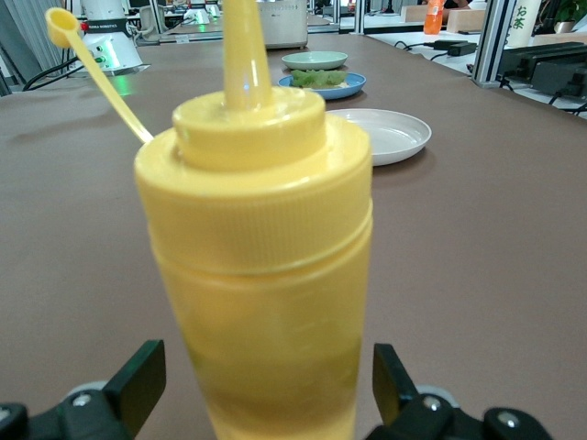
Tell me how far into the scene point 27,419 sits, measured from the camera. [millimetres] 105 mm.
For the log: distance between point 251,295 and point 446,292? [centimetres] 22.2 cm.
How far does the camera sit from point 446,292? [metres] 0.263 m.
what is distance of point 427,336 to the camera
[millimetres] 232 mm.
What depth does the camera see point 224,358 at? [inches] 3.9 in.
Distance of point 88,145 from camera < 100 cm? Yes.
